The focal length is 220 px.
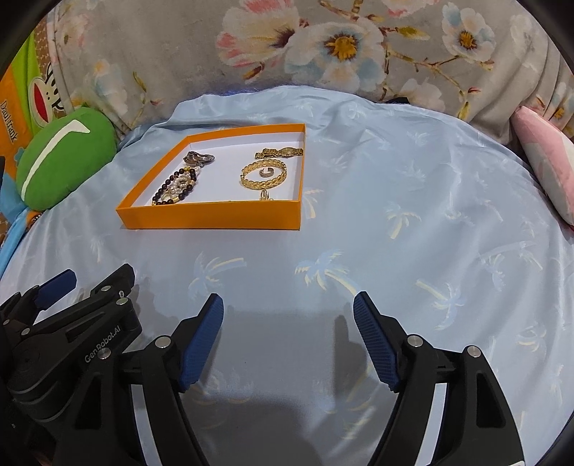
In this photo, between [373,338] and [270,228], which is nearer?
[373,338]

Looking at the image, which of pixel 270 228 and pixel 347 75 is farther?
pixel 347 75

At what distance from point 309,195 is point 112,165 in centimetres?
42.5

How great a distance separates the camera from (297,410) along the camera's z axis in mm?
96

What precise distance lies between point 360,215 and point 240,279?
0.403ft

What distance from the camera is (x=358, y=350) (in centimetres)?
11.9

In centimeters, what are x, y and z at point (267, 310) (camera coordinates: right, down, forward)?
(-1.4, 4.7, 14.3)

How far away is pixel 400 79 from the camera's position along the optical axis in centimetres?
35.5

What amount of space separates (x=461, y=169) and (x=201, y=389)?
413 mm

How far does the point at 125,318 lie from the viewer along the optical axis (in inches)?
3.26

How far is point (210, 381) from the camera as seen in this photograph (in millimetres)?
109

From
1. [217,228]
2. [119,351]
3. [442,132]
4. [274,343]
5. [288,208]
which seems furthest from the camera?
[442,132]

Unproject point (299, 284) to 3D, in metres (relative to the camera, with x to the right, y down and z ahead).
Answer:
(0.007, 0.031, 0.156)

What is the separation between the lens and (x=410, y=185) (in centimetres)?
23.2

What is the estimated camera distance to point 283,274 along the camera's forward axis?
163 mm

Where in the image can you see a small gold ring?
(264, 195)

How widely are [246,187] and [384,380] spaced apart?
0.230 metres

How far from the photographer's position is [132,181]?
291mm
